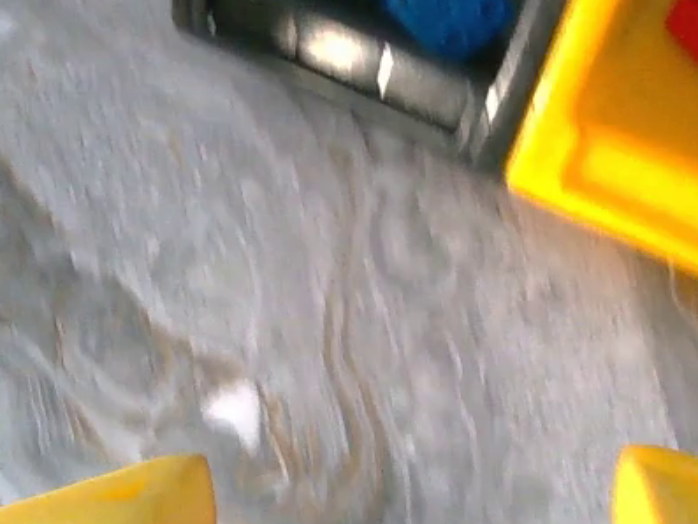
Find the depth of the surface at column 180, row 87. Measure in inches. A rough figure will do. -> 10
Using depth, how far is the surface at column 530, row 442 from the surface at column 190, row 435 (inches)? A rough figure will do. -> 4
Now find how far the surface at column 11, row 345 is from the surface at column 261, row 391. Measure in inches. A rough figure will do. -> 4
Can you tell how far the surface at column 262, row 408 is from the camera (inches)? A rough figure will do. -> 9
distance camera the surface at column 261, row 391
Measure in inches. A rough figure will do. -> 9
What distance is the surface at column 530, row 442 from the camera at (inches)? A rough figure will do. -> 8
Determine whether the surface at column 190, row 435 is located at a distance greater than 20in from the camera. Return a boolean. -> false
